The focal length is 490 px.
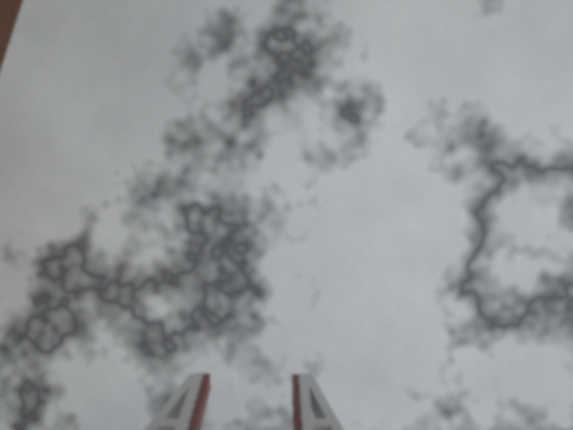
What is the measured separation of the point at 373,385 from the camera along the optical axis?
225mm

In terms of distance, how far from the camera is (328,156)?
22.5cm

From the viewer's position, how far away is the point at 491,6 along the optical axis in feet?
0.724

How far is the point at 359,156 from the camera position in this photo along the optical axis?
225mm

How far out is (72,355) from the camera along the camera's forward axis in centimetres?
23.3

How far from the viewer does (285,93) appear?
0.743 ft

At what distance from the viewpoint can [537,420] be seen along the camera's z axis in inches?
8.69

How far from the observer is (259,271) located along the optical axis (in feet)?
0.747

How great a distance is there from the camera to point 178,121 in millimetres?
229

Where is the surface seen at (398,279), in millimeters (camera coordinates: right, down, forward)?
(51, 29, 224)

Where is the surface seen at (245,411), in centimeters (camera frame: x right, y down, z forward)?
(-1.9, 9.1, 22.8)
